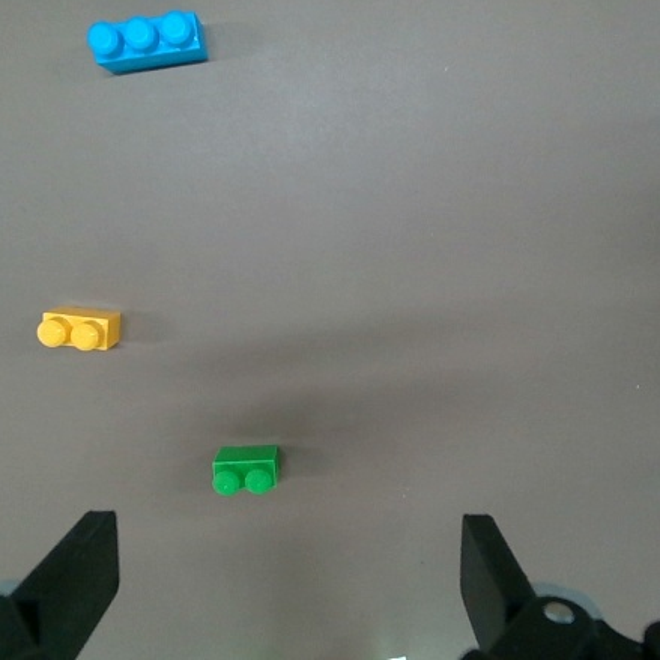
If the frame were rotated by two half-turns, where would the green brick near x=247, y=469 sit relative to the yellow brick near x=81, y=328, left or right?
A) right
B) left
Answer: A)
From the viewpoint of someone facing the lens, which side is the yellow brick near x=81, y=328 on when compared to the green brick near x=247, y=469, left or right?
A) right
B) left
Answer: A)
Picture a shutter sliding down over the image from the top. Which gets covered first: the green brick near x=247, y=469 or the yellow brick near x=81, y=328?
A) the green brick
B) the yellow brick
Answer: B)
